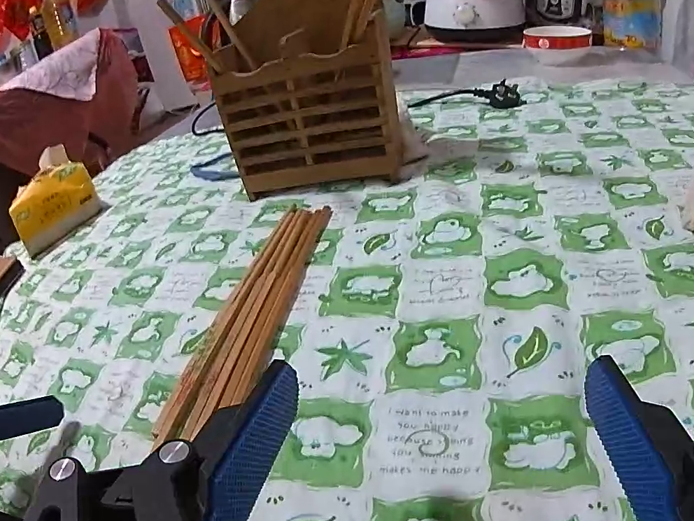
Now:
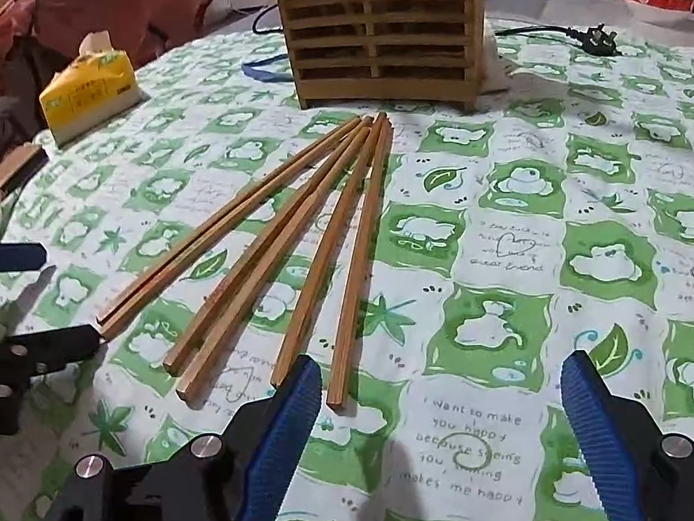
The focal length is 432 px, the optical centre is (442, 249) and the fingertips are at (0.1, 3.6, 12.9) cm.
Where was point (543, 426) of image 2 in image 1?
[487, 413]
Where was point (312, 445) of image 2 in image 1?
[305, 462]
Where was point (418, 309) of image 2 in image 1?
[373, 346]
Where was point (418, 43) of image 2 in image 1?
[342, 129]
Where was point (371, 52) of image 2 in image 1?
[303, 143]
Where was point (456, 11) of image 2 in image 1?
[370, 97]
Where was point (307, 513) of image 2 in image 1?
[311, 514]
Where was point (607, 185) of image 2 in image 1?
[518, 221]
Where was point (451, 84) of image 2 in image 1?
[375, 160]
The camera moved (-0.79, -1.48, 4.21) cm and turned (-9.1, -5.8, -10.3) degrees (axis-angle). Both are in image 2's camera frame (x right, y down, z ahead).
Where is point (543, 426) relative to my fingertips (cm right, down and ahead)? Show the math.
In image 1: (487, 413)
Lens distortion: large, but it has little effect on this depth
With the camera's turn undone = (487, 413) rotated by (9.1, 5.8, 10.3) degrees = (505, 349)
Parallax in y = 349 - 426 = -77 px
Pixels from centre = 349 - 249 = 100 px
Depth = (focal length × move down - pixels from centre × move ahead) / parallax = (432 × (-1.48) - 100 × 4.21) / (-77) = (-639.36 - 421) / (-77) = -1060.36 / (-77) = 13.8 cm
Right of the camera ≈ 3.5 cm
Down from the camera ≈ 6.1 cm
From the fingertips = (right, down, depth) - fingertips = (3.5, 6.1, 13.8) - (0.1, 3.6, 12.9) = (3.4, 2.5, 0.9) cm
Is that point where the fingertips would close? no
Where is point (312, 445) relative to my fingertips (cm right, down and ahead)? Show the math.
In image 1: (305, 462)
Lens distortion: large, but it has little effect on this depth
With the camera's turn undone = (305, 462) rotated by (9.1, 5.8, 10.3) degrees = (331, 357)
Parallax in y = 357 - 445 = -88 px
Pixels from centre = 357 - 249 = 108 px
Depth = (focal length × move down - pixels from centre × move ahead) / parallax = (432 × (-1.48) - 108 × 4.21) / (-88) = (-639.36 - 454.68) / (-88) = -1094.04 / (-88) = 12.4 cm
Right of the camera ≈ -4.2 cm
Down from the camera ≈ 6.3 cm
From the fingertips = (right, down, depth) - fingertips = (-4.2, 6.3, 12.4) - (0.1, 3.6, 12.9) = (-4.3, 2.7, -0.5) cm
Is that point where the fingertips would close? no
